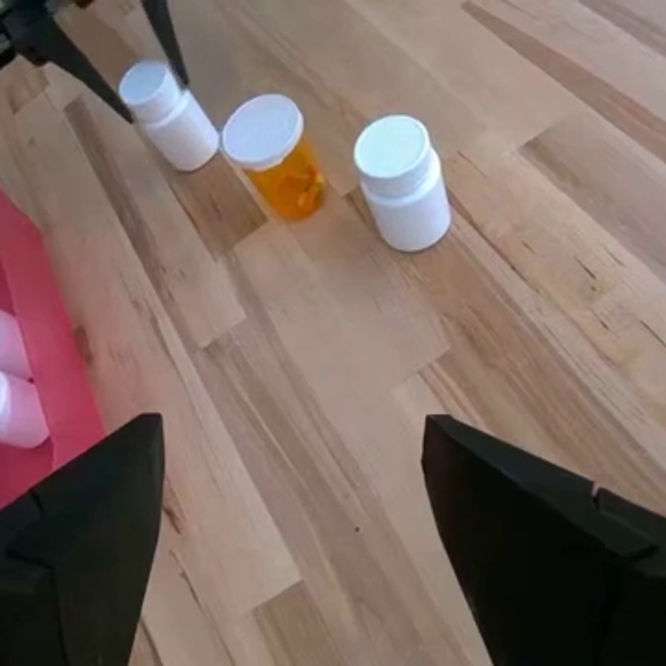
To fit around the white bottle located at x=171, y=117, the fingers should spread 1.5 in.
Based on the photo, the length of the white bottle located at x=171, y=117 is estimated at 3.0 in.
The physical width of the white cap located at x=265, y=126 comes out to 1.7 in.
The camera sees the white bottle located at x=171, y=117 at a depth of 15.0 in.
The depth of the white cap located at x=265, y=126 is 12.8 in.
